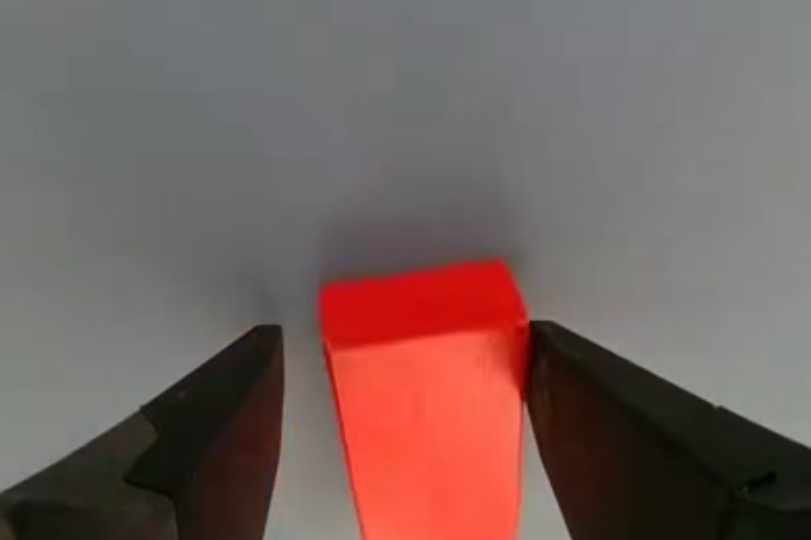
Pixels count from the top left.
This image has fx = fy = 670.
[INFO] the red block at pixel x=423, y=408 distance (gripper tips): 0.9 cm
